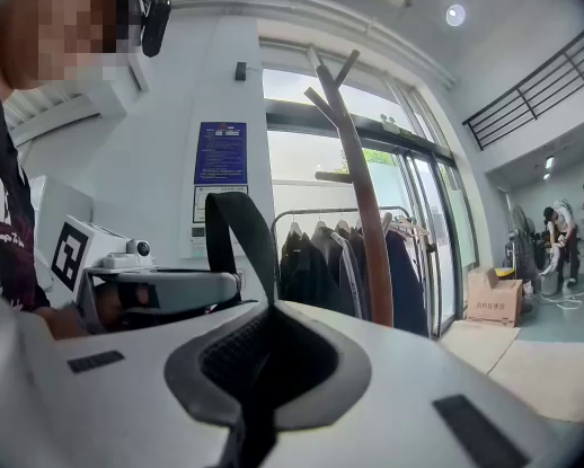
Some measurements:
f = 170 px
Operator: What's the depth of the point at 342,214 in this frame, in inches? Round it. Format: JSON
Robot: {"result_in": 41}
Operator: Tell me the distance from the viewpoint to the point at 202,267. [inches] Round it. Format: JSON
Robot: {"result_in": 31}
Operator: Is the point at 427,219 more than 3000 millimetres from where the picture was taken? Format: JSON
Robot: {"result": false}
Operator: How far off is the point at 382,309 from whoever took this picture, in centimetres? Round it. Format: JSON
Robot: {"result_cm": 23}
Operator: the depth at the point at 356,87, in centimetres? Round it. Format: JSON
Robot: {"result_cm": 215}
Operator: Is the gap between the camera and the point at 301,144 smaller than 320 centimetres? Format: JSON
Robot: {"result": true}
